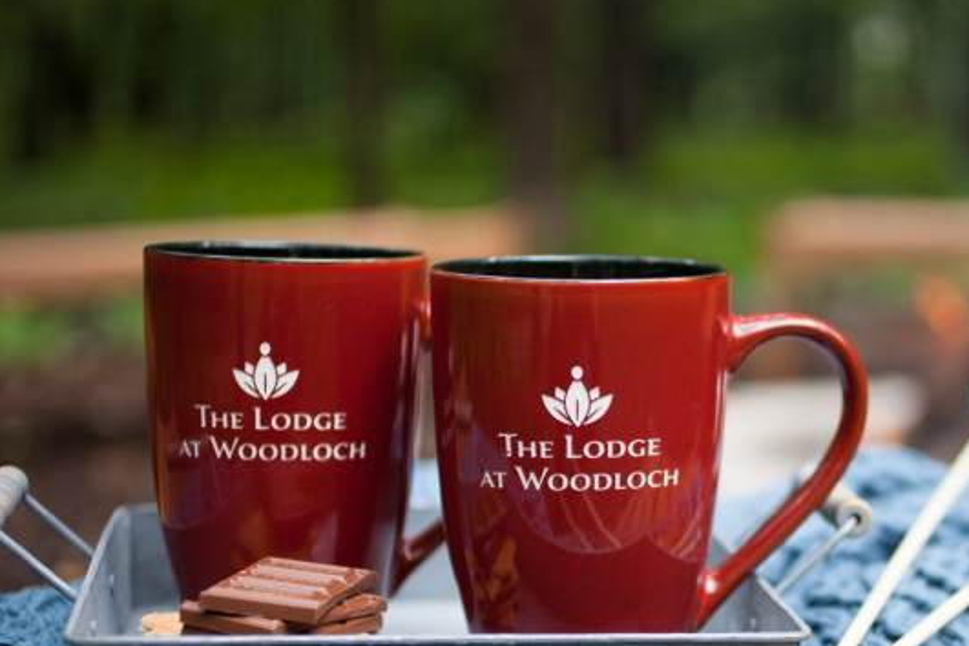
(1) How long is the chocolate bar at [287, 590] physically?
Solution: Roughly 5.8 centimetres
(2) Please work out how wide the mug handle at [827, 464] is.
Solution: Roughly 4.9 centimetres
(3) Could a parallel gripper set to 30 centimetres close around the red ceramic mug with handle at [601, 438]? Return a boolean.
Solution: True
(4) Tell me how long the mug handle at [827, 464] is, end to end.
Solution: Roughly 10.7 centimetres
